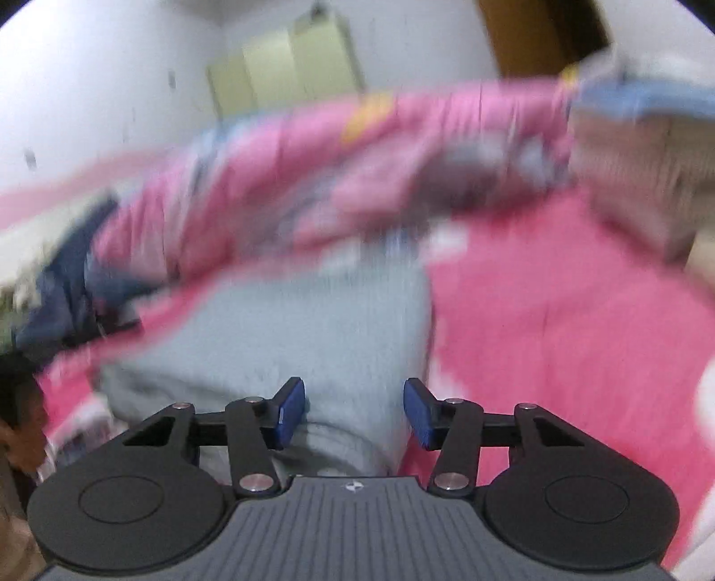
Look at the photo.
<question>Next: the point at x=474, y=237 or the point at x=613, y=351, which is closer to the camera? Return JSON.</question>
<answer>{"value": "point at x=613, y=351"}</answer>
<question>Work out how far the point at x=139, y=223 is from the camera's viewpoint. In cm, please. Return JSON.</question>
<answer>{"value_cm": 57.0}</answer>
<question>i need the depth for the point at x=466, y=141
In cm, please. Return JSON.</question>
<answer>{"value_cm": 45.8}</answer>
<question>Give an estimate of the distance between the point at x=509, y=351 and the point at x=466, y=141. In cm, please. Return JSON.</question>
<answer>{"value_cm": 38.9}</answer>
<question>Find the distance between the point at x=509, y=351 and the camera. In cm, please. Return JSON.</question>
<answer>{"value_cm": 21.0}</answer>
